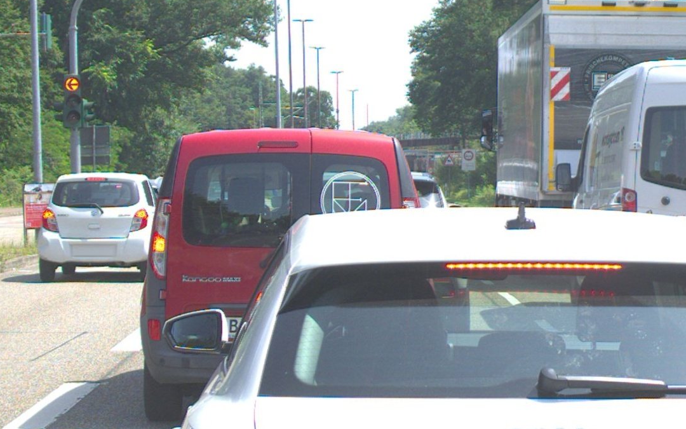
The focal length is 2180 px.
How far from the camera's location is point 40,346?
62.6ft

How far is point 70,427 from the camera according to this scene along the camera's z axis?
13146 millimetres

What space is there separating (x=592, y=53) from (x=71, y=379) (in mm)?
14262

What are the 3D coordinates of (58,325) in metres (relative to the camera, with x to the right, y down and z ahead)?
(-2.81, 1.09, 21.64)

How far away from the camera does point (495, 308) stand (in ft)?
15.0

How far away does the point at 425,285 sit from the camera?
190 inches

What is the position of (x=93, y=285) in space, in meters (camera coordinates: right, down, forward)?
(-3.28, 0.92, 28.73)

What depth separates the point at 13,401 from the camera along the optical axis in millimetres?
14498

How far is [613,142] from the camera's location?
23.9 m

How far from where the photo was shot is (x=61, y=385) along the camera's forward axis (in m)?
15.5

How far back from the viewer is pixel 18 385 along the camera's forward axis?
1551 cm

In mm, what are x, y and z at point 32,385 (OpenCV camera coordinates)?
(-2202, 1205, 15505)

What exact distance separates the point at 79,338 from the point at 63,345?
2.56 feet

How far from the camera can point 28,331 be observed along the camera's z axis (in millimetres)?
20775
